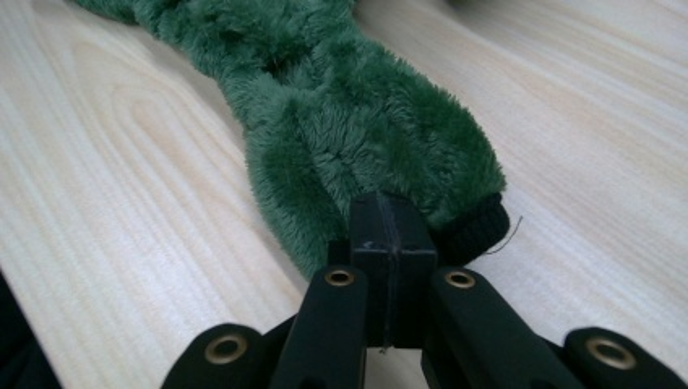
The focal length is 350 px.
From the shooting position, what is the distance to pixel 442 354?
66 millimetres

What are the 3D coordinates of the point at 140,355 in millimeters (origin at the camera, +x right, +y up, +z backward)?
(-63, -50, -109)

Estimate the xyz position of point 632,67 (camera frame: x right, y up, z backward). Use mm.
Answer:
(109, 48, -132)

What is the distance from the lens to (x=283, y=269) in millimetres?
114

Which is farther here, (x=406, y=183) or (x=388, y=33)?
(x=388, y=33)

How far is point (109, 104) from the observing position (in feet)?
0.48

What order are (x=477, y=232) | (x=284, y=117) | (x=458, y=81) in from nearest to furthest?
(x=477, y=232)
(x=284, y=117)
(x=458, y=81)

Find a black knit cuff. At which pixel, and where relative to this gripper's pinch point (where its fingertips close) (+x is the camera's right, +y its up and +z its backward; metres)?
(477, 232), offset (0.023, -0.003, 0.029)

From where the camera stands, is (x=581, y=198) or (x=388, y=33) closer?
(x=581, y=198)

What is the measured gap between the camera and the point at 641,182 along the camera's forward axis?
0.379 ft

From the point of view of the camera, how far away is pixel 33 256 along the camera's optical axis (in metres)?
0.12

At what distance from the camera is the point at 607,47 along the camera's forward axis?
0.447 feet

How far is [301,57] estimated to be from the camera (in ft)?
0.42

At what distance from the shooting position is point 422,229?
0.254 feet

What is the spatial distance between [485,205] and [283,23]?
97mm

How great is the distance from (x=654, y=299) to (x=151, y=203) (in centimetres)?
16.5

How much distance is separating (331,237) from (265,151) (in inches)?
1.20

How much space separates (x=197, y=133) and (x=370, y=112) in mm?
80
